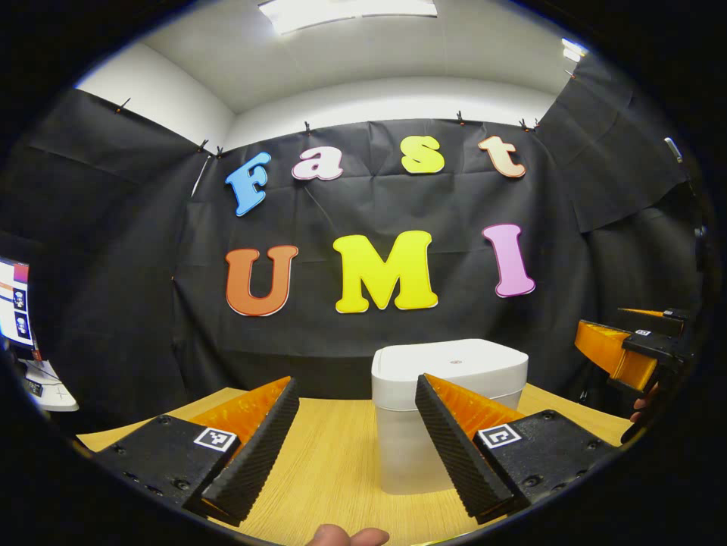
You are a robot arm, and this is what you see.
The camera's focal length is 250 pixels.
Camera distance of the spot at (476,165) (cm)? approximately 91.0cm
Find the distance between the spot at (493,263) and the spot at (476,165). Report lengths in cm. approximately 52.3cm
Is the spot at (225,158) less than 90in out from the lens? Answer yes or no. yes
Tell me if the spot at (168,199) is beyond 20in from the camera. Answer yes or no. yes
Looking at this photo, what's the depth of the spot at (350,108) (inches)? approximately 46.1in
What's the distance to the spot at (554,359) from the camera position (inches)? approximately 24.2in
